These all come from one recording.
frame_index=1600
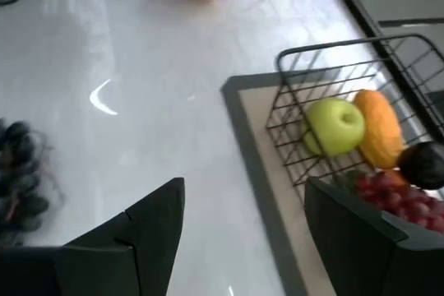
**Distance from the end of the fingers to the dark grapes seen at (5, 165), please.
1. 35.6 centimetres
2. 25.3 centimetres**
2. 25.3 centimetres

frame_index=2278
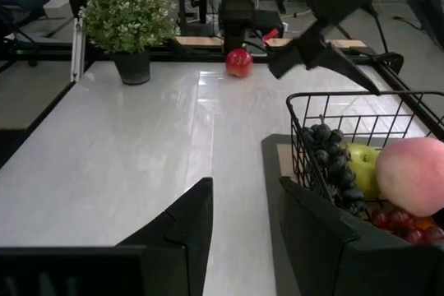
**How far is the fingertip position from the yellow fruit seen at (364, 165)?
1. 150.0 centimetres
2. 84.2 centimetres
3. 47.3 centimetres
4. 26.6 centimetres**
4. 26.6 centimetres

